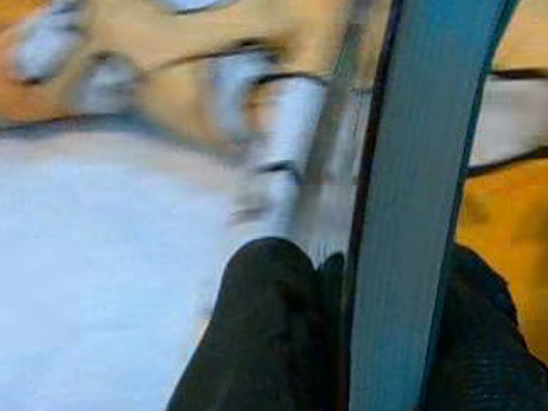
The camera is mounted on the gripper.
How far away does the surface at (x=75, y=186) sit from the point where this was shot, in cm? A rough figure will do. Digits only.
47
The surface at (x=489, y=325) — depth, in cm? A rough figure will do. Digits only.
7
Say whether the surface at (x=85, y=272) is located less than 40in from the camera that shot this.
Yes
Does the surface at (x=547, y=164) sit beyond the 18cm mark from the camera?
Yes
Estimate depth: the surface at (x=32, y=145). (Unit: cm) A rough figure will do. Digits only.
52
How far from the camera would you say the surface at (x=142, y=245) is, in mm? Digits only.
408
